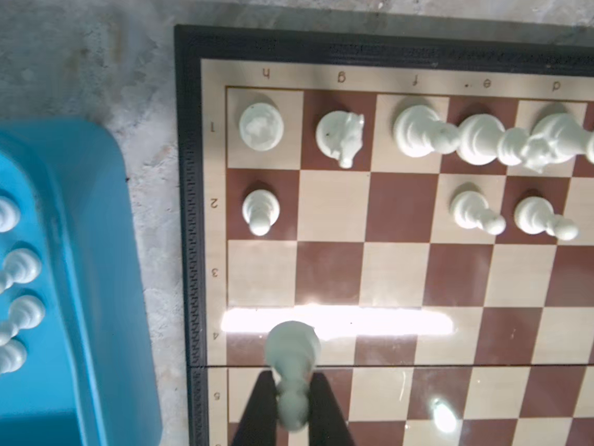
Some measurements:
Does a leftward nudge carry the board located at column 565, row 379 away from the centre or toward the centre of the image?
Toward the centre.
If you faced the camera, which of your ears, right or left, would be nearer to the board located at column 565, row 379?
Left.
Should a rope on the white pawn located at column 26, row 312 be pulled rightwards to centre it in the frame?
Yes.
